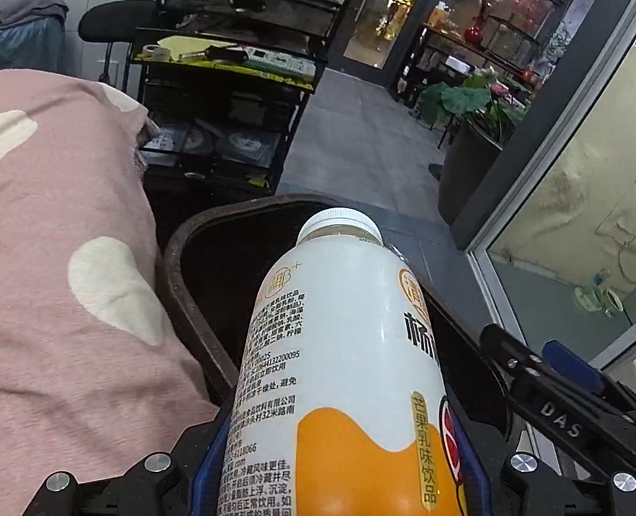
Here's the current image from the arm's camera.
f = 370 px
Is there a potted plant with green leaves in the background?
Yes, a plant with green leaves stands in a dark pot in the background.
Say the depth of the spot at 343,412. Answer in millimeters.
About 75 mm.
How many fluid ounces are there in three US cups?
There are 24 US fluid ounces in three US cups.
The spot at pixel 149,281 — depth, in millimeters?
It's roughly 221 mm from the lens.
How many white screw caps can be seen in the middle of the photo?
There is one white screw cap in the middle of the photo.
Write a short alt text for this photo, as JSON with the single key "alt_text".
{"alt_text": "A black gripper holds a white and orange drink bottle over a dark open container, beside pink fabric with white spots."}
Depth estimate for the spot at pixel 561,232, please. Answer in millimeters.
1502 mm or so.
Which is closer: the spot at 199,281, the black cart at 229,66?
the spot at 199,281
